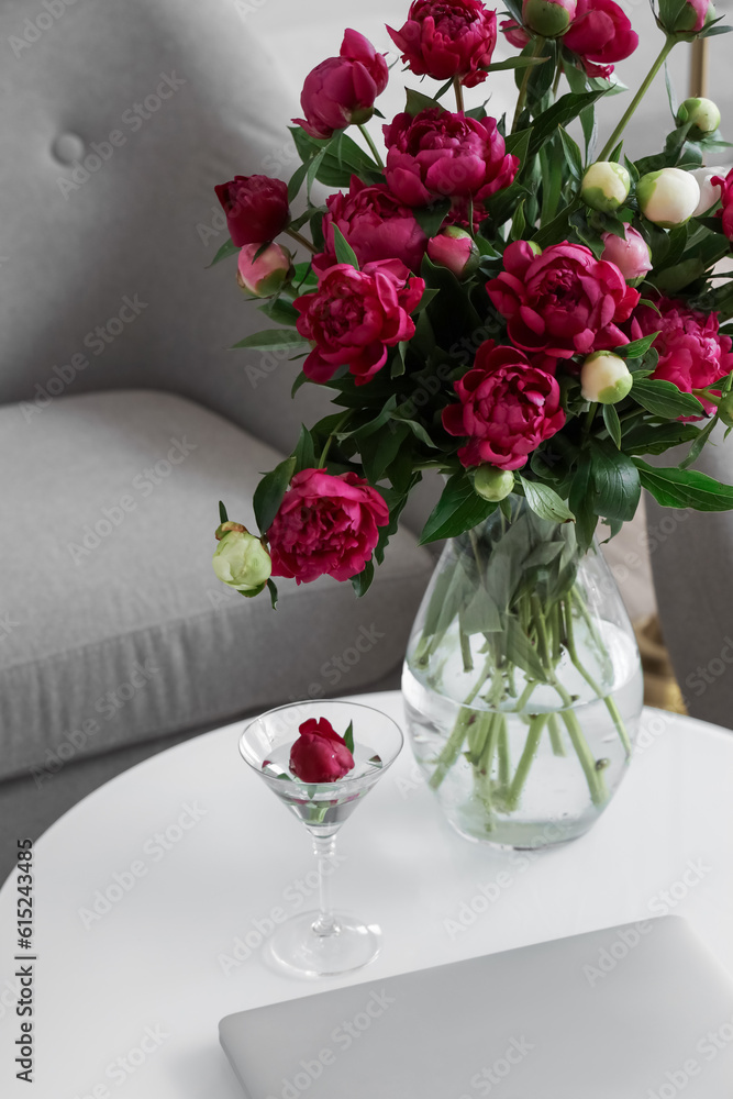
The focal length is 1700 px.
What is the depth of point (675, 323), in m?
1.074
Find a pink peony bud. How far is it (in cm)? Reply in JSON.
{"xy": [343, 88], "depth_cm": 106.8}
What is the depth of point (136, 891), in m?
1.301
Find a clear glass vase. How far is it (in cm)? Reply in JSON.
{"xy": [521, 680], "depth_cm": 124.9}
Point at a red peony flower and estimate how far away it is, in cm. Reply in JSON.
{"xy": [562, 300], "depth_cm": 100.5}
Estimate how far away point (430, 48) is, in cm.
105.8
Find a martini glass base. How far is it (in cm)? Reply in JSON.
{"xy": [324, 947], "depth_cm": 123.9}
